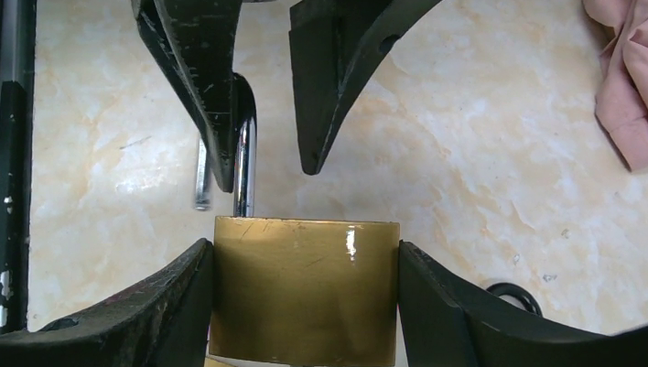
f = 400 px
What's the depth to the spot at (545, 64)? about 0.340 meters
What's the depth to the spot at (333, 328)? about 0.129 meters
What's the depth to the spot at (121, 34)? about 0.282 meters
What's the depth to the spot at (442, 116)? about 0.299 meters
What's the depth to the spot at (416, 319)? about 0.114 meters
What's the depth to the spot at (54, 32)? about 0.274 meters
